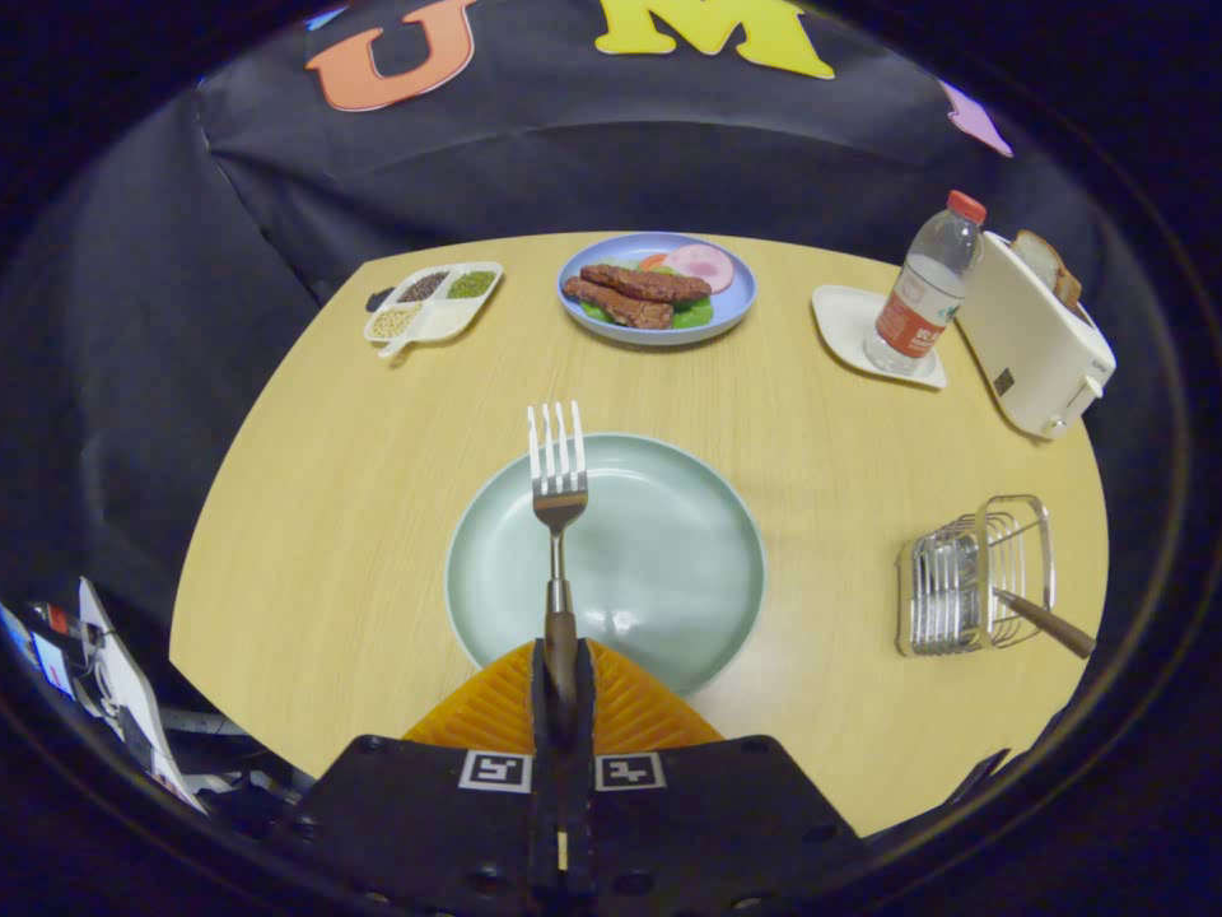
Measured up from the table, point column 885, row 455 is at 0.0 centimeters.
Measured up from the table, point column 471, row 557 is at 1.5 centimeters.
